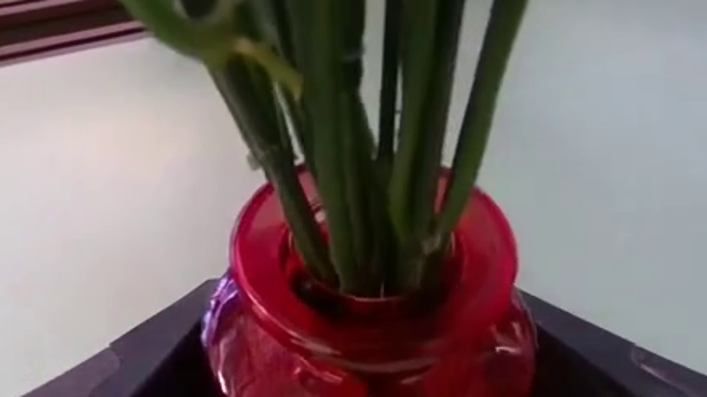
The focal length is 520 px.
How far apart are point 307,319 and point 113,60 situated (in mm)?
266

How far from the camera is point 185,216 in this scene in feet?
0.734

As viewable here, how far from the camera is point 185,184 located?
0.769 feet

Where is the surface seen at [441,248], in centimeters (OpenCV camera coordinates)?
(1.2, 0.7, 7.3)

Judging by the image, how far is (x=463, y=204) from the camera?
2.71 inches

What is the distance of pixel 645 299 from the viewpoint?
0.218 metres

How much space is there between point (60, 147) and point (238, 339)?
0.212m

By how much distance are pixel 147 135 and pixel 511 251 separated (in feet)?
0.710

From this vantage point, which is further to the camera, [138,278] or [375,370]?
[138,278]

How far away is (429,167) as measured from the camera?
0.065 metres

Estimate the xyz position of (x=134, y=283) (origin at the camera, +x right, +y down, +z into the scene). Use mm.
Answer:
(-89, 34, 202)

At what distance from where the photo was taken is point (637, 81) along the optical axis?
307 millimetres

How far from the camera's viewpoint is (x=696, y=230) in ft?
0.797

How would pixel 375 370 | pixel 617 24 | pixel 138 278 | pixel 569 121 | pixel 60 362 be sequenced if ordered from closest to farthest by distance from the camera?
pixel 375 370, pixel 60 362, pixel 138 278, pixel 569 121, pixel 617 24

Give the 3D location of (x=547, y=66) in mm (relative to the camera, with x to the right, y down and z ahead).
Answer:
(109, -74, 307)

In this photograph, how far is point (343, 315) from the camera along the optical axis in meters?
0.071

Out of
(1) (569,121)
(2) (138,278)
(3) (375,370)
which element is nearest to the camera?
(3) (375,370)

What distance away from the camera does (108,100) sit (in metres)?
0.263

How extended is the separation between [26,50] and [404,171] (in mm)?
297

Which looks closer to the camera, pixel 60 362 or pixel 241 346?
pixel 241 346

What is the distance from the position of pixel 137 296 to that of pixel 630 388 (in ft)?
0.588

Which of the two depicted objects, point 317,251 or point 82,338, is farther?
point 82,338
